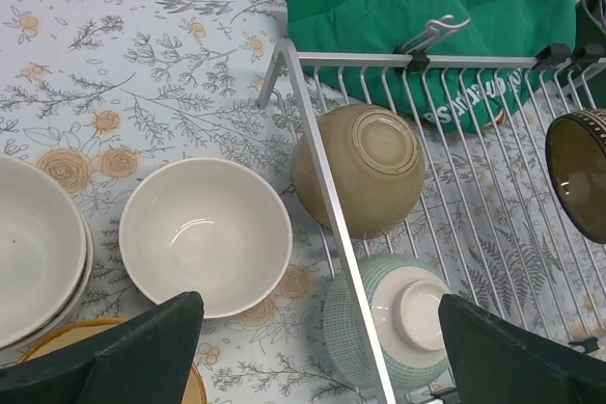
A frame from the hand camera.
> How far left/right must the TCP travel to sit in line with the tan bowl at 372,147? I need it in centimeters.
Close to 3.5 centimeters to the right.
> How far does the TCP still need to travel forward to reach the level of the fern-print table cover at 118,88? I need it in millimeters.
Looks like 250 millimeters.
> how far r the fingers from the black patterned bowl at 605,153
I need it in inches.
Distance is 10.1 inches.
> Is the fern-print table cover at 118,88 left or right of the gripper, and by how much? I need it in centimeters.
17.8 centimeters to the left, roughly.
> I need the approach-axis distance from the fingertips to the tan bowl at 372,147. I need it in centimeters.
16.3 centimeters along the approach axis.
